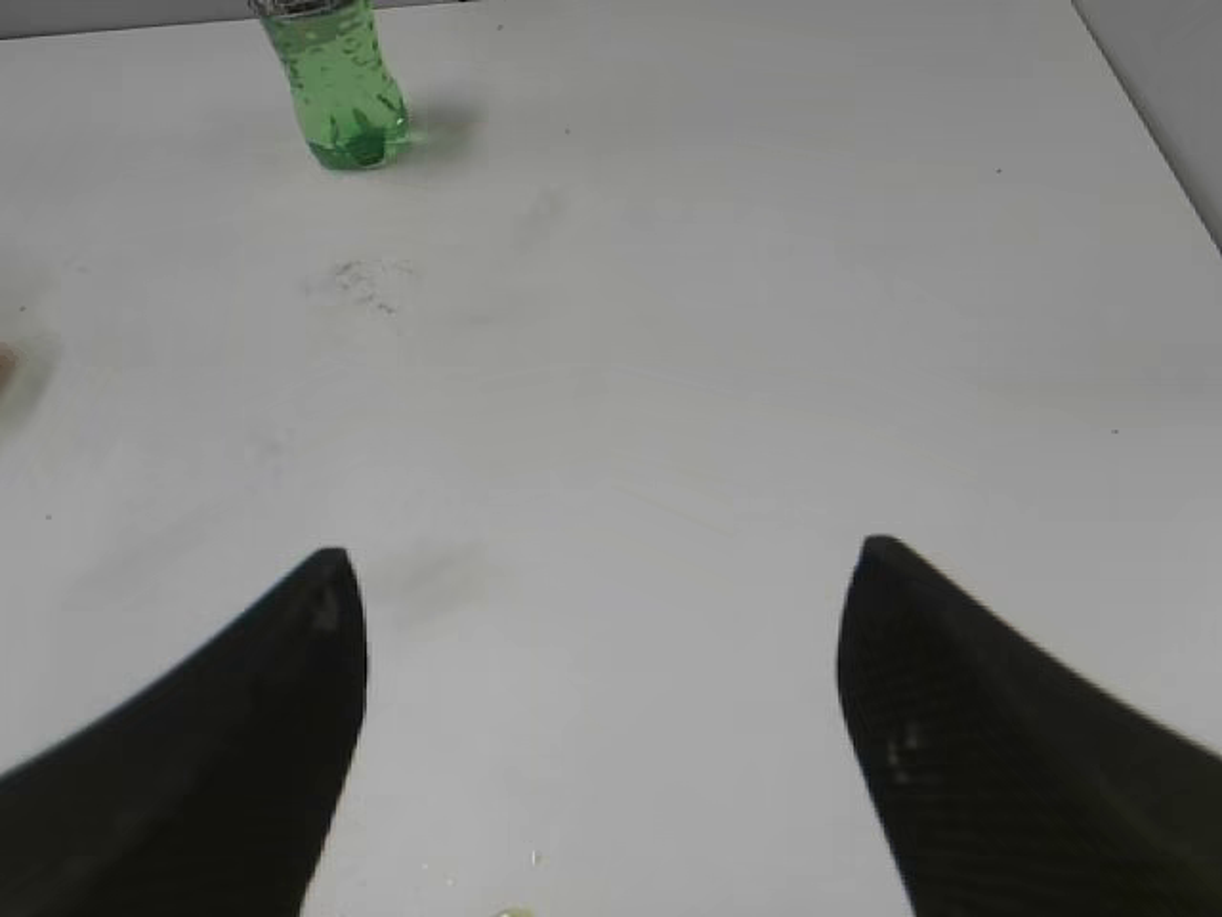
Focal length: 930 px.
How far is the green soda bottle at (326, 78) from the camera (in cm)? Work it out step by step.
Physical span ≈ 5.3 cm
Opposite edges: (291, 93), (383, 55)
Span in pixels = sqrt((383 - 291)^2 + (93 - 55)^2) = 100 px
Distance = focal length * physical span / span in pixels = 930 * 5.3 / 100 = 49.3 cm
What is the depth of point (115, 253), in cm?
50.7
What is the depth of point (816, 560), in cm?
37.7
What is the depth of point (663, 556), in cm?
38.1
